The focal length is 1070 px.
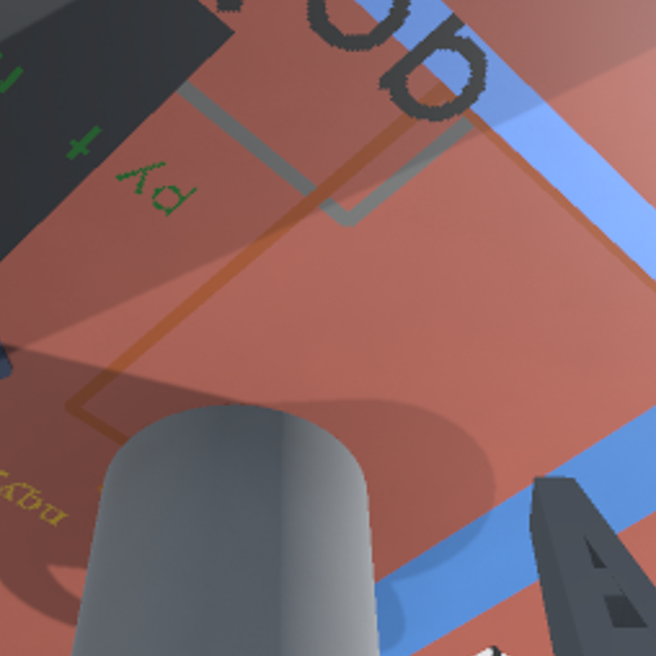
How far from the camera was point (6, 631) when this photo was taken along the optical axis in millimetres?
338

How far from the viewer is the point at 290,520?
25.6cm

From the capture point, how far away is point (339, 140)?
22.8 centimetres

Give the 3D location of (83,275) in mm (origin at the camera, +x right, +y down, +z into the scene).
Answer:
(-57, -13, 250)

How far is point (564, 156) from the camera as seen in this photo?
0.763 ft

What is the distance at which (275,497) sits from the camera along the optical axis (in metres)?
0.259

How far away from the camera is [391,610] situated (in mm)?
336

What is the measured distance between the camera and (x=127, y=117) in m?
0.223

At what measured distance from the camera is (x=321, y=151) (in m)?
0.230

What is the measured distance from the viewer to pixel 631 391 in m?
0.279
